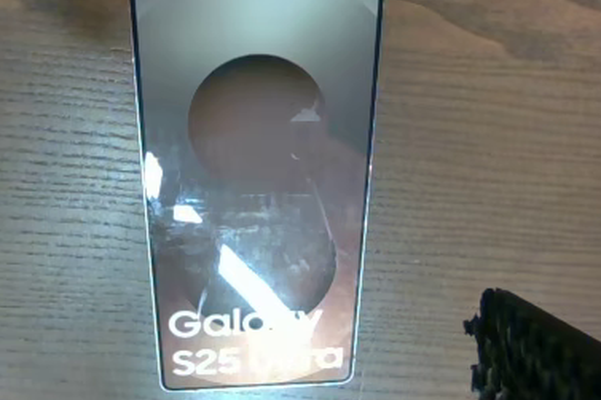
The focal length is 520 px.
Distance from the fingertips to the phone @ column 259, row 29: 3.6in.
